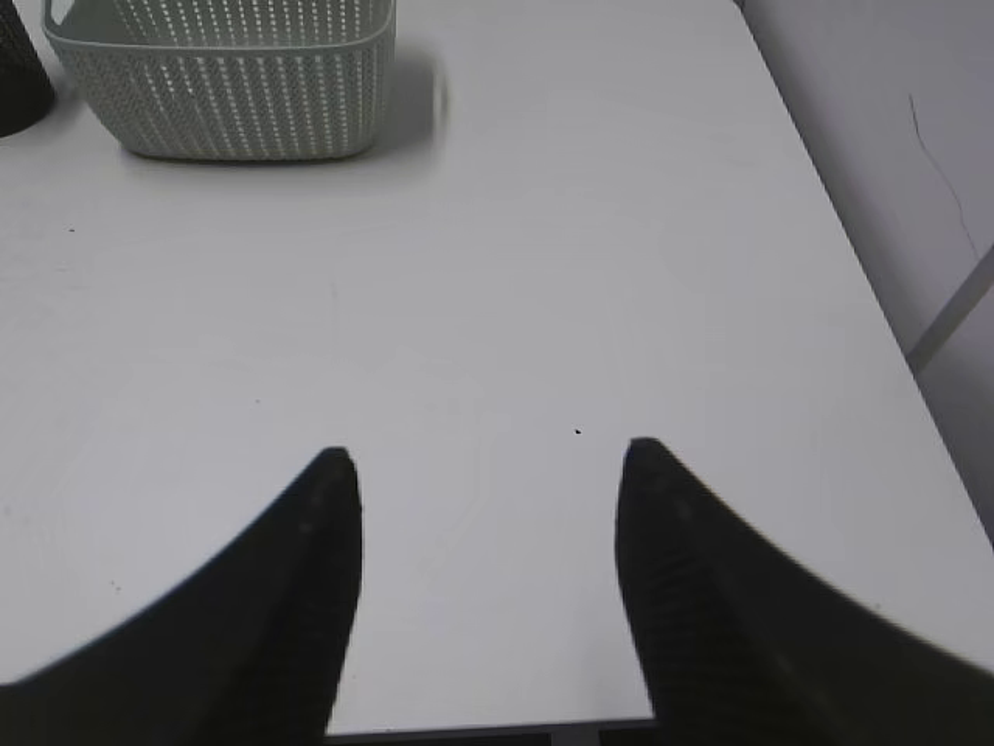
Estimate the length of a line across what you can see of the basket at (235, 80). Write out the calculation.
Actual span ≈ 18.7 cm
Edges: (70, 81), (392, 81)
Apparent span = 392 - 70 = 322 px
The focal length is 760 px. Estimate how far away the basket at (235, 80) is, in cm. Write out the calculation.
Depth = focal length · actual span / apparent span = 760 · 18.7 / 322 = 44.1 cm
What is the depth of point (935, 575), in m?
0.344
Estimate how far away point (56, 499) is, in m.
0.354
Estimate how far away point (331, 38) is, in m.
0.567
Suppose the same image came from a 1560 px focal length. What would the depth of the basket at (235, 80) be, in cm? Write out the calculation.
Depth = focal length · actual span / apparent span = 1560 · 18.7 / 322 = 90.6 cm
